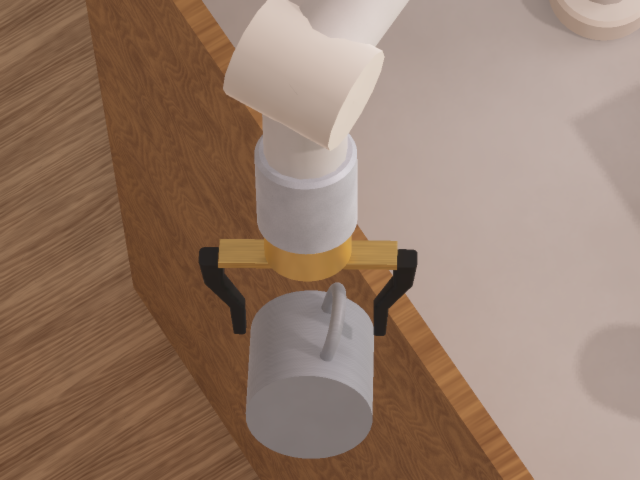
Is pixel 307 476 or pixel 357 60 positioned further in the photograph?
pixel 307 476

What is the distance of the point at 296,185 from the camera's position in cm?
191.5

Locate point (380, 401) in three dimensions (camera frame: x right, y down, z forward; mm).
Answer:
(52, 138, 2478)

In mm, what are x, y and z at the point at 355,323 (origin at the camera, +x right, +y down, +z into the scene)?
(26, 60, 2090)

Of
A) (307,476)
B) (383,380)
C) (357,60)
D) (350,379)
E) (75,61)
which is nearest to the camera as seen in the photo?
(357,60)

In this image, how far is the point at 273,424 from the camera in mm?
2077

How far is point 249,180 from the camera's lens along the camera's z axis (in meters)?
2.47

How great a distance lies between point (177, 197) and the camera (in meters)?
2.84

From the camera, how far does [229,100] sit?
7.755ft

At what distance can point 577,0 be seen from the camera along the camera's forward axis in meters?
2.53

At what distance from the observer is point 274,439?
2.09 meters

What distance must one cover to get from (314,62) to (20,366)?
1634 millimetres

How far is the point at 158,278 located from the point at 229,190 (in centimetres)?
67.8

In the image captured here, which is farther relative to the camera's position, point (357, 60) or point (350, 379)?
point (350, 379)

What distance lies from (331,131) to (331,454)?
1.088 ft

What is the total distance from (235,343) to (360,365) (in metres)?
0.94

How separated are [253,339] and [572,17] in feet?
1.88

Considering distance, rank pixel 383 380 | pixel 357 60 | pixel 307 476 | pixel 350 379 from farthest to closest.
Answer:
pixel 307 476 > pixel 383 380 > pixel 350 379 > pixel 357 60

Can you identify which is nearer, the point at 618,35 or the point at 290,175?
the point at 290,175

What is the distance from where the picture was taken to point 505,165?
98.90 inches

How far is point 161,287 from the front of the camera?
3257 millimetres

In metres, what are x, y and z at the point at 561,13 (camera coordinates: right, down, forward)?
(0.212, -0.199, 2.541)

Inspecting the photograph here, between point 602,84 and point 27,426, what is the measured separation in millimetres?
1102
